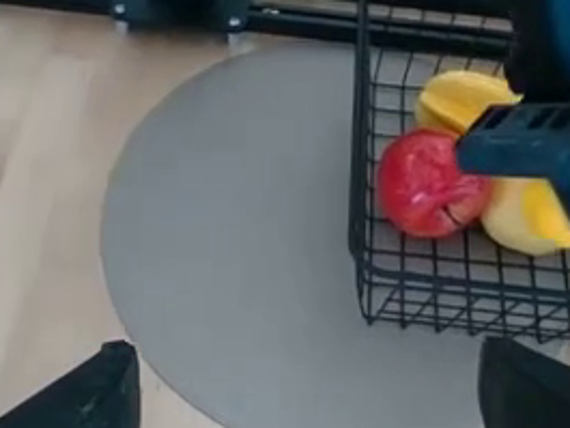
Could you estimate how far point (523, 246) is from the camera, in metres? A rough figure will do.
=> 0.54 metres from the camera.
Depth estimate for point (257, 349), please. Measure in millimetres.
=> Estimated at 500 millimetres.
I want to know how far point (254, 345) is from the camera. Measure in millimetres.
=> About 501 millimetres from the camera.
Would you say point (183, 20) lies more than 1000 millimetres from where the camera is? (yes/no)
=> No
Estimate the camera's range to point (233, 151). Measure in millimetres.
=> I'd estimate 595 millimetres.
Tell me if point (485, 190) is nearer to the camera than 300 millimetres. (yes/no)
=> No
